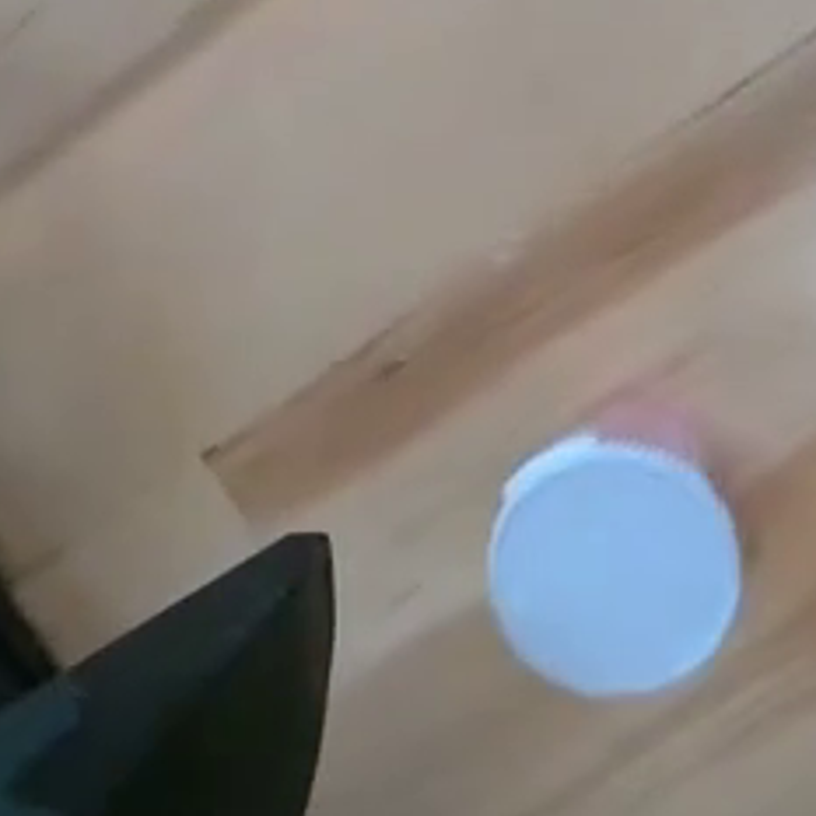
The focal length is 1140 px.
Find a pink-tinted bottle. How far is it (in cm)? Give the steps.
Pixel: (611, 569)
Endpoints: (549, 446), (678, 687)
Size in the image = sqrt((678 - 549)^2 + (687 - 446)^2) = 273 px
Real size: about 2.9 cm
Depth = focal length * real size / size in the image = 1140 * 2.9 / 273 = 12.1 cm
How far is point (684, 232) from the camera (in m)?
0.172
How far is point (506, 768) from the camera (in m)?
0.189
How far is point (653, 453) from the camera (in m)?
0.118
